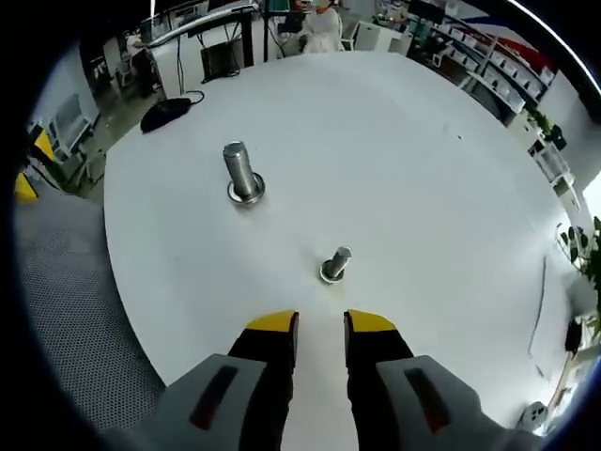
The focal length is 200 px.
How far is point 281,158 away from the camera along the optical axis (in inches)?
8.87

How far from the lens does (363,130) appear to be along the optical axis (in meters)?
0.26

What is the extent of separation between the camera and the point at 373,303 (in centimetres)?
16.0

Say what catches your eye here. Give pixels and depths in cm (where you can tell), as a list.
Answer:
- black mouse (163, 113): 24.4 cm
- thin cable (539, 310)
- large threaded stud (239, 170): 15.1 cm
- mesh chair (66, 310)

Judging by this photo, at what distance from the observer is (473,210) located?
0.22 m

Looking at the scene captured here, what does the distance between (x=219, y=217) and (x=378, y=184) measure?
0.18 metres

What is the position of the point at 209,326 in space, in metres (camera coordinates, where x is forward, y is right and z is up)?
(0.139, -0.090, -0.090)

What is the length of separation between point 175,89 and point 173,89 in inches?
0.73

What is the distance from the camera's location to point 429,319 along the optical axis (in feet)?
0.50

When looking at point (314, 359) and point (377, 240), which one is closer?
point (314, 359)

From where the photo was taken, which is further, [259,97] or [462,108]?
[462,108]

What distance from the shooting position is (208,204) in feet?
0.63

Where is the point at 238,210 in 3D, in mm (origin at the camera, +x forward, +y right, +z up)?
(191, -74, 13)

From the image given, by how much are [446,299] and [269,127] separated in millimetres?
309

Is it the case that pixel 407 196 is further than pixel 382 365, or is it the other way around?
pixel 407 196

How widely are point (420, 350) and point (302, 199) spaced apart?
0.638 ft

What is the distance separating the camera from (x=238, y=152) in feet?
0.45

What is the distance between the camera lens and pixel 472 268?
17.9 centimetres
